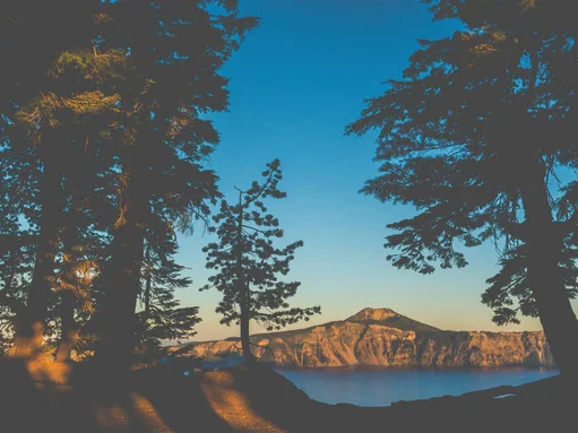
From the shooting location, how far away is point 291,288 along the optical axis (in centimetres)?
2477

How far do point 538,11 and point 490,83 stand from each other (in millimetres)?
1992

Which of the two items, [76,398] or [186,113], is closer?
[76,398]

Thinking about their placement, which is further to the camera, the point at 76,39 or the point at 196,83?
the point at 196,83

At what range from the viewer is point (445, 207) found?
10546 millimetres

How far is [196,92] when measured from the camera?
1382cm

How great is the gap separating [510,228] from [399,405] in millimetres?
5956

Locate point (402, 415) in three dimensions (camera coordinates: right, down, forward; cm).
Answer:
(226, 397, 718)

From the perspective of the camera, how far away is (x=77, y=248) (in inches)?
391

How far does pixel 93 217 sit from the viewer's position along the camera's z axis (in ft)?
37.1

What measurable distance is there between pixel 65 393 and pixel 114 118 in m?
6.67

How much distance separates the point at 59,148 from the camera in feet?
34.3

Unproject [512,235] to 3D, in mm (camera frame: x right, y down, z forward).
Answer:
(6661, 571, 10524)

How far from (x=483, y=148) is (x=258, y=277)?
16.7m

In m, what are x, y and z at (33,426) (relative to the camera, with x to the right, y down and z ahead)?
(-4.15, 3.43, 6.18)

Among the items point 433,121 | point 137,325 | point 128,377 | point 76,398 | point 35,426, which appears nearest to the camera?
point 35,426

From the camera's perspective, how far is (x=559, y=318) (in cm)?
901

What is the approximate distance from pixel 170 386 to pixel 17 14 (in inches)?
366

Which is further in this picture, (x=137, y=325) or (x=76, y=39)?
(x=137, y=325)

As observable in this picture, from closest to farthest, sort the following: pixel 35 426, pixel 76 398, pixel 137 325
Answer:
pixel 35 426 → pixel 76 398 → pixel 137 325

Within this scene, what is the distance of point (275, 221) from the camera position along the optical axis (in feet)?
77.9

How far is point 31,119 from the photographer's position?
330 inches

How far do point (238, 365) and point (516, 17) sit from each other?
12.1m
